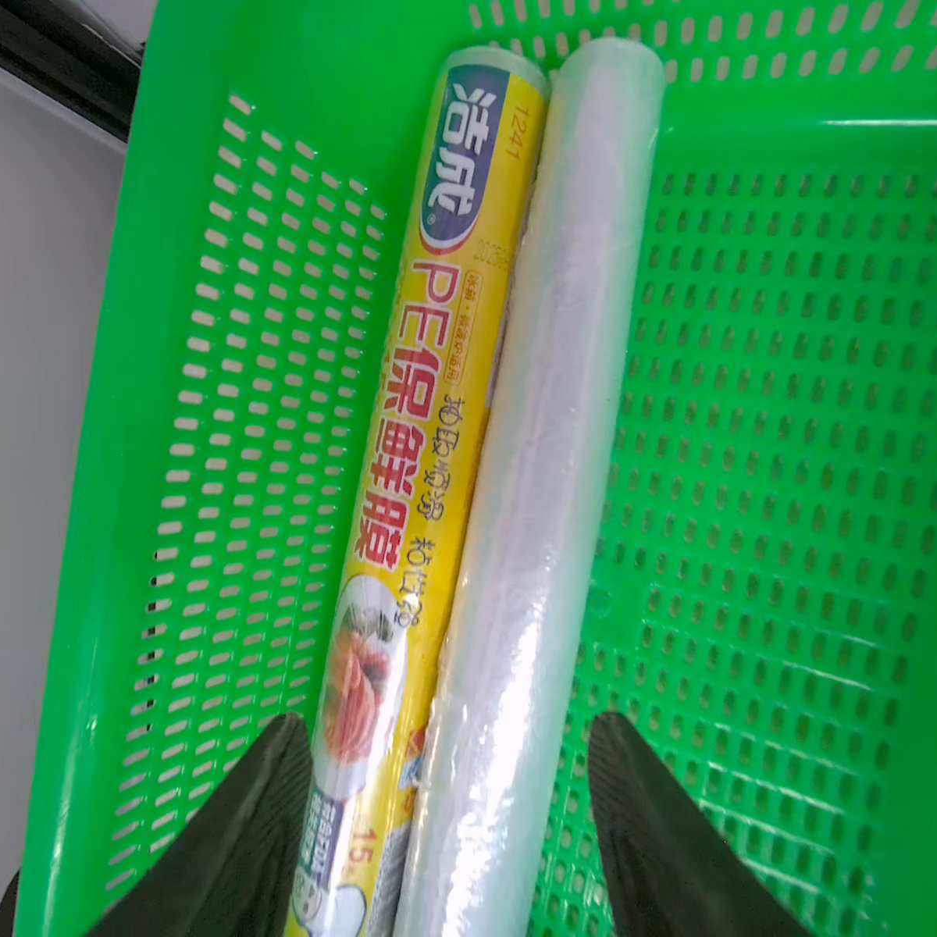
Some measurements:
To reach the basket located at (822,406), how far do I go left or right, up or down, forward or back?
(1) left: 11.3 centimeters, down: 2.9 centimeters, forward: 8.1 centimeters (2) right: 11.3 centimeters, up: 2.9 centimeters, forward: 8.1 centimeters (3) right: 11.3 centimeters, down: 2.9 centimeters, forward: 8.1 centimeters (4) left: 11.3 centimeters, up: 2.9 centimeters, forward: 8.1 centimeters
2
